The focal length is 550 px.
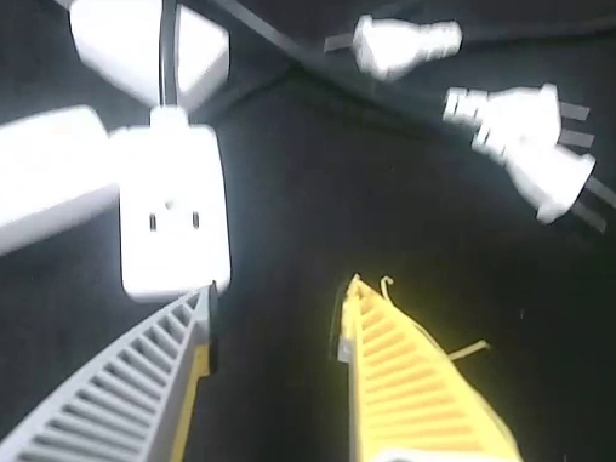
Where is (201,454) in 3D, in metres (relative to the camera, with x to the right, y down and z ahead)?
(-0.029, 0.060, 0.149)

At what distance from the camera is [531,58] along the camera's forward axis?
8.85 inches

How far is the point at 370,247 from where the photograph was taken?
0.593ft

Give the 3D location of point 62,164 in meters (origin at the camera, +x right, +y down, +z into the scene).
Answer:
(-0.072, -0.019, 0.157)

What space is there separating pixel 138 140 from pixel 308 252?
2.47 inches

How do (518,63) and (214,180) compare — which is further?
(518,63)

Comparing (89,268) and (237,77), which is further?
(237,77)

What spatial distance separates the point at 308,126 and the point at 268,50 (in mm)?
35

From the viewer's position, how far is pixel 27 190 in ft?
0.49

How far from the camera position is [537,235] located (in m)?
0.19

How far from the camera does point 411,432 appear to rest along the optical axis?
0.09 m

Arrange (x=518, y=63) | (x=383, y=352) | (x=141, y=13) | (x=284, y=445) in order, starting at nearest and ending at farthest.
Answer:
(x=383, y=352), (x=284, y=445), (x=141, y=13), (x=518, y=63)

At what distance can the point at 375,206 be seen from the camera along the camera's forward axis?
0.614 ft

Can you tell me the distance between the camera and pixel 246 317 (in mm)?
166

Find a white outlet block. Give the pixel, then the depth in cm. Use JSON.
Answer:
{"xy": [172, 214], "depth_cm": 15.1}

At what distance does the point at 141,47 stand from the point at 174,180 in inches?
2.11

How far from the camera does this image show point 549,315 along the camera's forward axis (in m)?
0.18

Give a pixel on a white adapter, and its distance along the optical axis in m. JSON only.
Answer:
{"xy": [17, 177], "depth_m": 0.152}

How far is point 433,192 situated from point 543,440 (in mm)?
82
